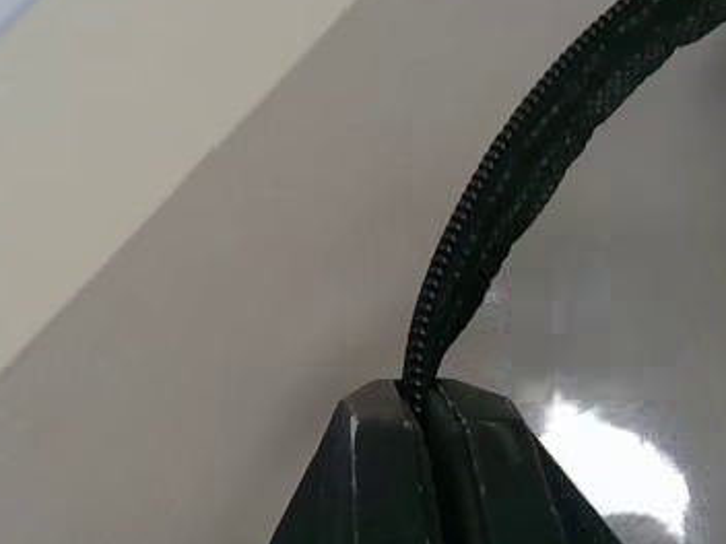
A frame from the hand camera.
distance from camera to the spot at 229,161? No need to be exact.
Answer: I'd estimate 286 millimetres.
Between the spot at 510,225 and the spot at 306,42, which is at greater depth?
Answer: Farther: the spot at 306,42
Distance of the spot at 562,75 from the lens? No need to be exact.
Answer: The spot at 562,75 sits about 90 millimetres away.
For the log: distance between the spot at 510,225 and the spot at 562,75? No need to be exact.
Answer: My estimate is 17 millimetres.
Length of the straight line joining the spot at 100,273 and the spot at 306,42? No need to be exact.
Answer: I get 113 millimetres.
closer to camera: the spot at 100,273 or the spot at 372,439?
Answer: The spot at 372,439 is the nearer one.
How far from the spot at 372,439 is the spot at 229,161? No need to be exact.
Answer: It comes to 223 millimetres.
